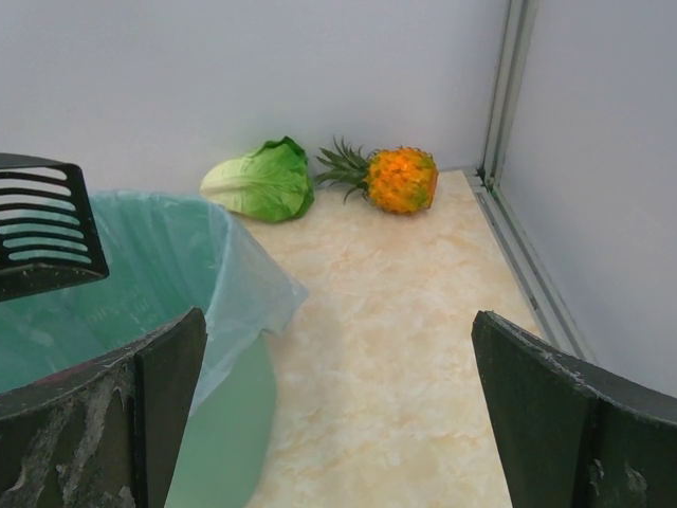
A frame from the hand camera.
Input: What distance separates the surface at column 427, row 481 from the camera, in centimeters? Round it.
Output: 46 centimeters
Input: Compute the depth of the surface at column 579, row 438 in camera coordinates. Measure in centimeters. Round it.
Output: 8 centimeters
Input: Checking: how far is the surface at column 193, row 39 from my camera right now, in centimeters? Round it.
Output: 62 centimeters
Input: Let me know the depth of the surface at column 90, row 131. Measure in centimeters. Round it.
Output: 69 centimeters
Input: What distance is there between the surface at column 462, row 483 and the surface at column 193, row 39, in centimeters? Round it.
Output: 63 centimeters
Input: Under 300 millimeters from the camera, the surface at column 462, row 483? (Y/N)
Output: N
